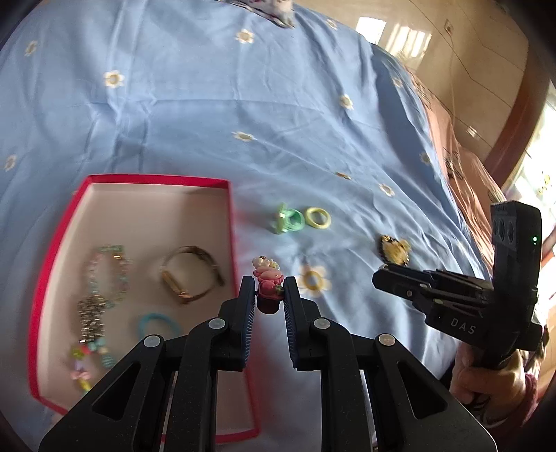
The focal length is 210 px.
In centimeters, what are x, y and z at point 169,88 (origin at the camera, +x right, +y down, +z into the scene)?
(-21.7, -30.6, 35.8)

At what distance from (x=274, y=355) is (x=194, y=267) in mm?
120

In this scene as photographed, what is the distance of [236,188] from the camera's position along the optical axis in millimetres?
308

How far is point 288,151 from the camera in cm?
40.7

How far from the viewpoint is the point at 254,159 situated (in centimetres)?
35.9

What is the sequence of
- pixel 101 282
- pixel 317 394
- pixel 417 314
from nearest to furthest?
pixel 317 394 → pixel 101 282 → pixel 417 314

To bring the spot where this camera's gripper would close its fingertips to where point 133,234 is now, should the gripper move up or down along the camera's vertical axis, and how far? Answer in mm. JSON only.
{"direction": "up", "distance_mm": 28}

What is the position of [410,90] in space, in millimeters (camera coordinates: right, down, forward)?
(527, -511, 536)

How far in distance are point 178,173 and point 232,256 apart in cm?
17.1

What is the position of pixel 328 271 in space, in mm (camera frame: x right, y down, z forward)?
(75, 53, 256)

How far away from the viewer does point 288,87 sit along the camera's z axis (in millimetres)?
455

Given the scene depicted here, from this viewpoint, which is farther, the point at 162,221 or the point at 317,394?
the point at 162,221

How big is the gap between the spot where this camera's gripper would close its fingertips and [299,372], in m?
0.103

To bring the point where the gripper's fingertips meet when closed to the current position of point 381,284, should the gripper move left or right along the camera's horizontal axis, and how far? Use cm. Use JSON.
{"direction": "right", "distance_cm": 10.0}

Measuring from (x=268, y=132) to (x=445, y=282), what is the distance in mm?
419

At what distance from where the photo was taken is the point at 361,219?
1.084ft

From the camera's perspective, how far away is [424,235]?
14.22 inches

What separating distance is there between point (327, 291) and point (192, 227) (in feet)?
0.582

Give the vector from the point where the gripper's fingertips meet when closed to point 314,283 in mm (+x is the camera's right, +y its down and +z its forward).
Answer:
(54, 29, 110)

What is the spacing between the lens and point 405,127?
1.780 ft

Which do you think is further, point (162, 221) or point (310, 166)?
point (310, 166)

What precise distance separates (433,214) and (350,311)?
1.591ft

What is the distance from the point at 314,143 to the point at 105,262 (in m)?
0.465

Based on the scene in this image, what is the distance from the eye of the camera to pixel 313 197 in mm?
329

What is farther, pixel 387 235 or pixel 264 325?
pixel 387 235

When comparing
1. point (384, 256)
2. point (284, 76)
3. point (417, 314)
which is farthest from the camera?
point (284, 76)

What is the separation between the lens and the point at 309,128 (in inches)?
18.72
